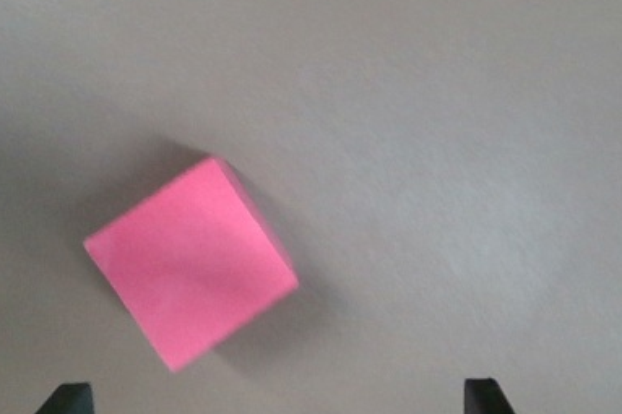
Compared to 40 millimeters, is the pink block @ (x=194, y=262) wider? (yes/no) Yes
